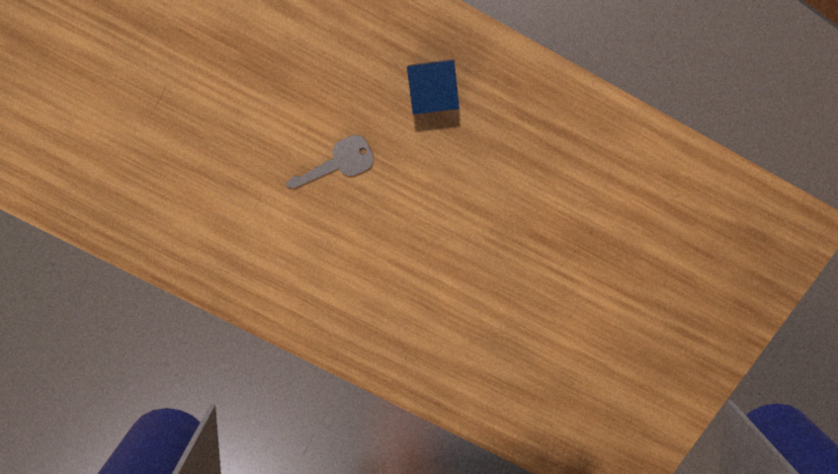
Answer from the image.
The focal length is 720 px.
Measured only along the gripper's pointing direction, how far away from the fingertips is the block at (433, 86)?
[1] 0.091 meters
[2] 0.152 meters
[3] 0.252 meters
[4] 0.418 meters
[3] 0.252 meters
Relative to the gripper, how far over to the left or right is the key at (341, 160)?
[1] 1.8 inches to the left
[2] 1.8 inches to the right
[1] 1.8 inches to the left
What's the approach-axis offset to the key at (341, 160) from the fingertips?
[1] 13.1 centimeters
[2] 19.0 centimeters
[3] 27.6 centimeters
[3] 27.6 centimeters
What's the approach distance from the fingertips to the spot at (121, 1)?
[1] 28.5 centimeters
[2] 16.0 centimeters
[1] 28.5 centimeters
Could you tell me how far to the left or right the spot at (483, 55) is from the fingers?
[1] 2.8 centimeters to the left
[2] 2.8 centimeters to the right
[2] 2.8 centimeters to the right
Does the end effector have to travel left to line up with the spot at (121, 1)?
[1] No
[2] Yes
[2] Yes
